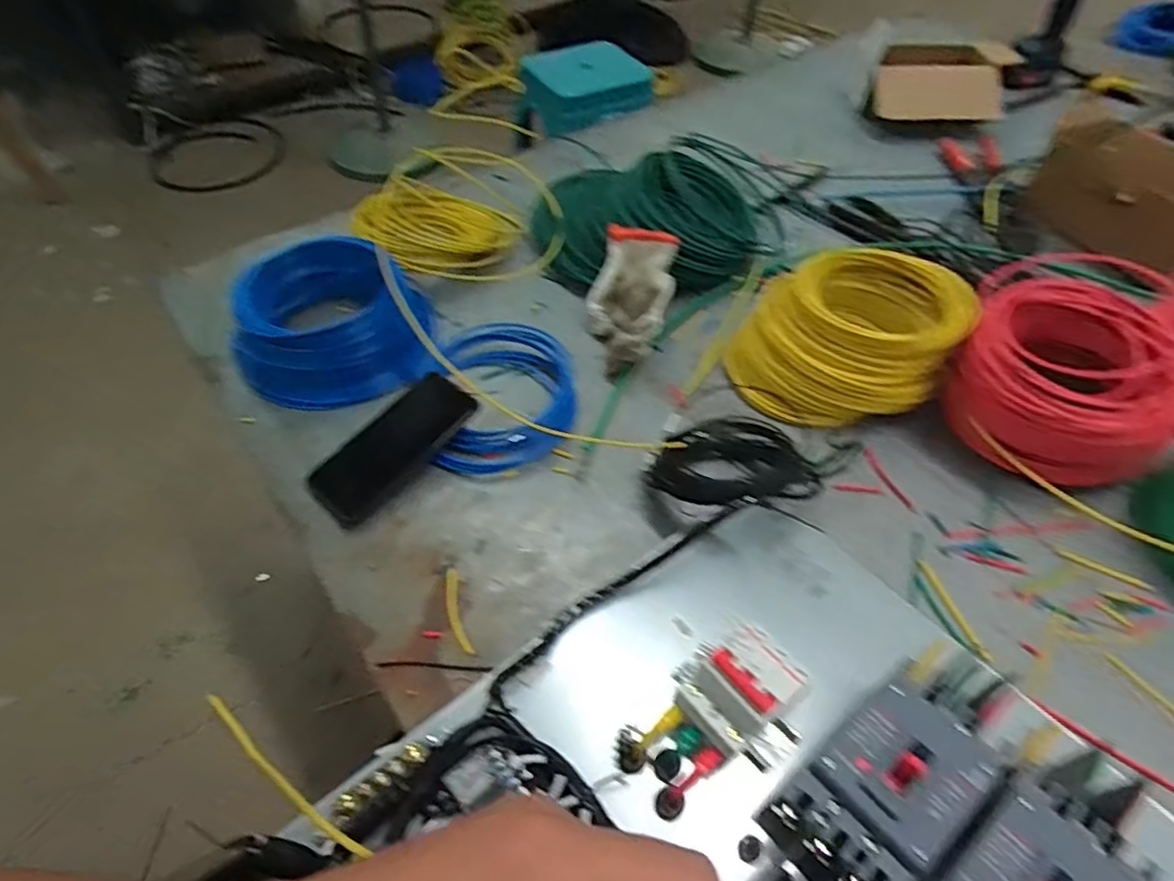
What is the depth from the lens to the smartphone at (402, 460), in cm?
60.8
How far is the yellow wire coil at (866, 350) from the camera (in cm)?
63.6
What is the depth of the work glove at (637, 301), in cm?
69.2
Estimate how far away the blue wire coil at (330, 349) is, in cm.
69.0
